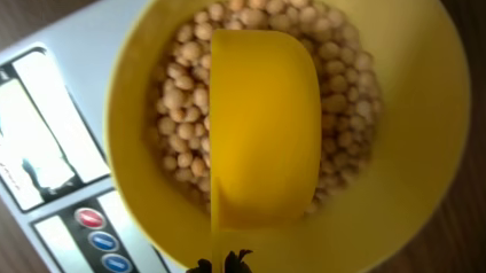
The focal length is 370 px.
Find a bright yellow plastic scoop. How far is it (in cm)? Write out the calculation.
Location: (264, 84)
Edge pixels: (265, 31), (265, 226)
Size in pixels = 226 - 31 = 195 px
Actual size ≈ 5.4 cm
Distance from the camera = focal length * actual size / size in pixels = 370 * 5.4 / 195 = 10.2 cm
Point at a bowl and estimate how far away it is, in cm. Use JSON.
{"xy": [312, 254], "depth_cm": 14.9}
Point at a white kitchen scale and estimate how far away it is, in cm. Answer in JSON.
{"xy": [24, 101], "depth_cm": 17.4}
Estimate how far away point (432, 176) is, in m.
0.134
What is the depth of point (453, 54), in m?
0.118
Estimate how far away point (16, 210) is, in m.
0.191
